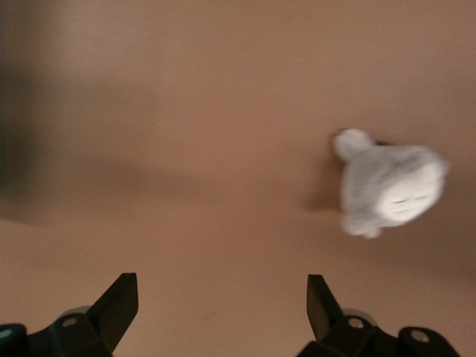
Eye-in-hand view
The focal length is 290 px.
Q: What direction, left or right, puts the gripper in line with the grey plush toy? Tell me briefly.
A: I'm going with right.
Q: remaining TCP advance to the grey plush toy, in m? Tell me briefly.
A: 0.099 meters.
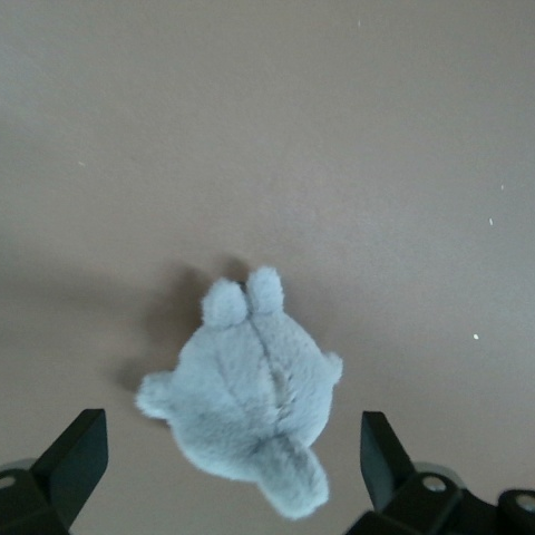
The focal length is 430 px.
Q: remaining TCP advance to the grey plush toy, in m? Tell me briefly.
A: 0.038 meters.
